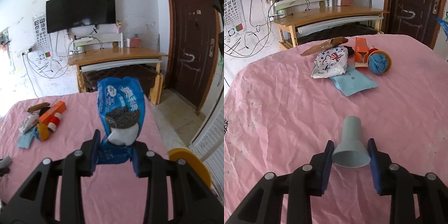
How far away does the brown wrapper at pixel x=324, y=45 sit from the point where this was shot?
0.212 m

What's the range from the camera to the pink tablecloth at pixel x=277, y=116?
0.157 m

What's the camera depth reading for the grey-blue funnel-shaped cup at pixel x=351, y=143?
0.101 m

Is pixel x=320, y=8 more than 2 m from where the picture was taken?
no

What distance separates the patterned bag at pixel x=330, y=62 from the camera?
0.199 m

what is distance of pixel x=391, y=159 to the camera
0.113 m

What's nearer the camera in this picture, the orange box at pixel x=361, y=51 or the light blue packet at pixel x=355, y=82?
the light blue packet

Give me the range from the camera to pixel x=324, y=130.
0.140 m

